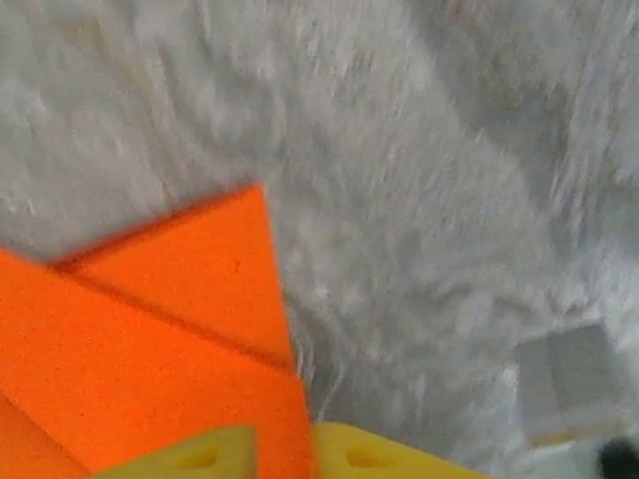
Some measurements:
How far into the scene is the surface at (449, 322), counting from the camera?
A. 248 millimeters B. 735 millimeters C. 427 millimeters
A
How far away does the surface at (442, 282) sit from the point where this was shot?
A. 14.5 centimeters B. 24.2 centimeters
B
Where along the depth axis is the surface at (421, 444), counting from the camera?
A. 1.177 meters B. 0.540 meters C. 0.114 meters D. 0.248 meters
D
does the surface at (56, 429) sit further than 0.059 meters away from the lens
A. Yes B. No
A
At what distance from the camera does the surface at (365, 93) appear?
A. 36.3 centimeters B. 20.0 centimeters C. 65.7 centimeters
B
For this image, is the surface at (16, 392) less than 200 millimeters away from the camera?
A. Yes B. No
A
